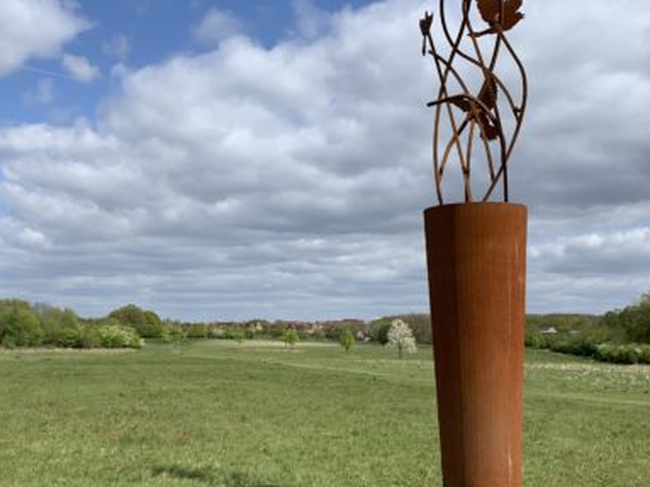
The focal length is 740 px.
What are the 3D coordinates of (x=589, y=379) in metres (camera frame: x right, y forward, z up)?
(16.70, 48.98, -8.65)

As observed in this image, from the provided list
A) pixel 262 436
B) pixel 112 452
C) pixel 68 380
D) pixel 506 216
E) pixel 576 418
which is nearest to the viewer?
pixel 506 216

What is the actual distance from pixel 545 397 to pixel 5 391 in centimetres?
2307

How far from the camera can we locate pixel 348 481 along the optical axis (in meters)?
13.3

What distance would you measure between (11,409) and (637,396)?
94.7ft

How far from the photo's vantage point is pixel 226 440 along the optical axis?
1772cm

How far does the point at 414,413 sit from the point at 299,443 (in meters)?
8.14

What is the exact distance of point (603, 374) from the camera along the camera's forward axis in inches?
2186

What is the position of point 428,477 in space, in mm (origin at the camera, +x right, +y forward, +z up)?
(1881, 13875, -4314)

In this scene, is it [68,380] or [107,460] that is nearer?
[107,460]

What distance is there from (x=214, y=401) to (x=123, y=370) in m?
19.5

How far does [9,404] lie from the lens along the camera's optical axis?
24.2 m

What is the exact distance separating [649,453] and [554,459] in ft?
8.58

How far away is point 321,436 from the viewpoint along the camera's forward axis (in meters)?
18.8

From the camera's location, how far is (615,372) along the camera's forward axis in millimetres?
58644

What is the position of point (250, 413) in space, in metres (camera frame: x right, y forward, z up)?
(-2.39, 23.42, -5.41)

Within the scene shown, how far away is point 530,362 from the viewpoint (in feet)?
248

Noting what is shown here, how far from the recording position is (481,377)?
32.2ft

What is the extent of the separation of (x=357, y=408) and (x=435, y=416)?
335cm

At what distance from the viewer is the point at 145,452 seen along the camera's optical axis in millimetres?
15649

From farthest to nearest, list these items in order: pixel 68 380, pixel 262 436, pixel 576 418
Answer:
pixel 68 380 > pixel 576 418 > pixel 262 436

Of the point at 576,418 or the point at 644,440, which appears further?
the point at 576,418

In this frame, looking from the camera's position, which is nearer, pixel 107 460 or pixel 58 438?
pixel 107 460
